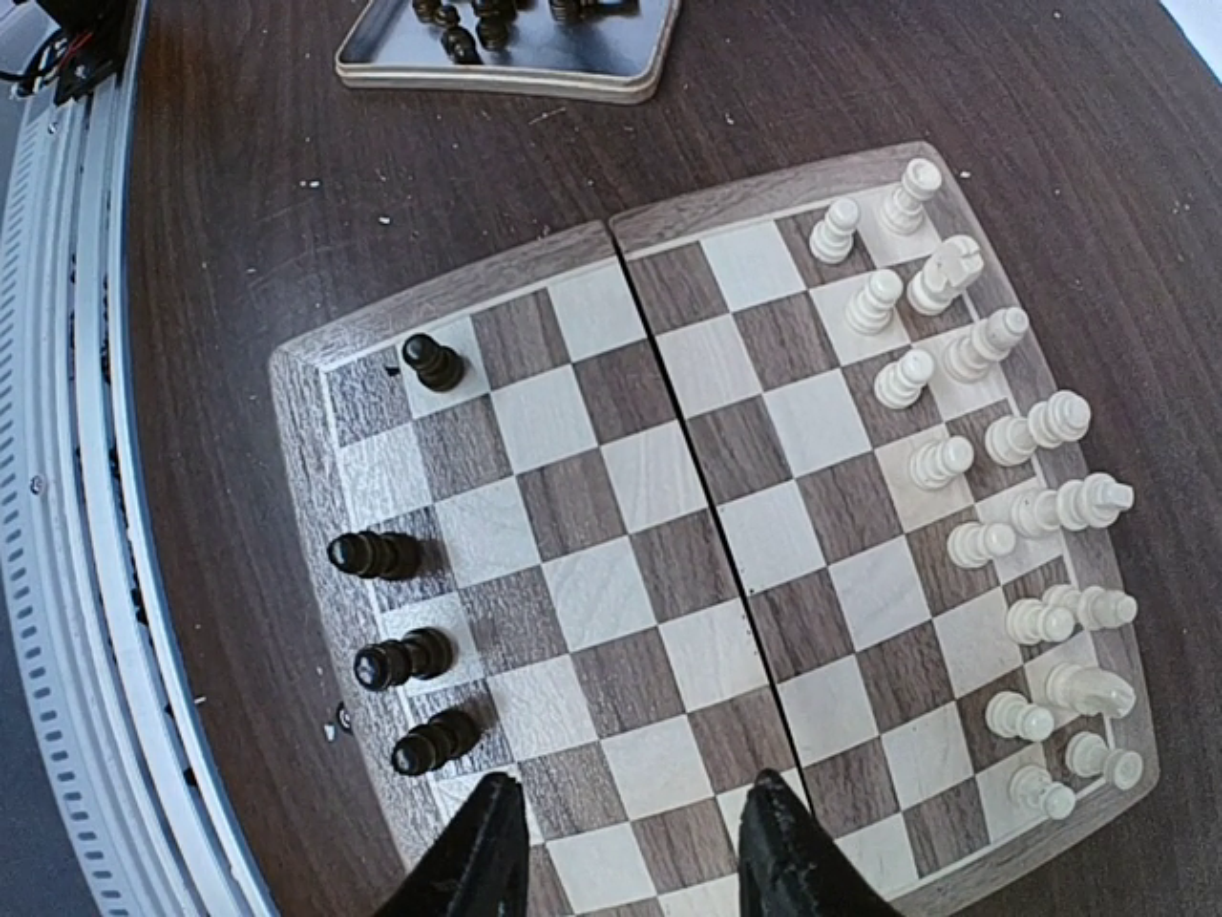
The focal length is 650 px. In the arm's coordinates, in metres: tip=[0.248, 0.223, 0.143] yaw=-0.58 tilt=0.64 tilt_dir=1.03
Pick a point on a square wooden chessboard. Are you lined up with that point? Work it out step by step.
Square wooden chessboard: at (694, 583)
Spot straight below the gripper: (642, 699)
Offset right in the image ≈ 0.018 m
Offset up in the image ≈ 0.037 m
Image right, in the arm's axes = (cos(yaw), sin(yaw)) = (cos(-0.58), sin(-0.58)) = (0.836, -0.548)
Image up, in the arm's axes = (-sin(yaw), cos(yaw)) = (0.548, 0.836)
Move = offset right * image right + offset up * image up = 0.018 * (0.836, -0.548) + 0.037 * (0.548, 0.836) = (0.035, 0.021) m
Goal = tip + move = (0.248, 0.223) + (0.035, 0.021) = (0.283, 0.244) m
Distance to move = sqrt(0.035^2 + 0.021^2) = 0.041 m
Lined up (within 0.02 m)? 0.041 >= 0.02, so no
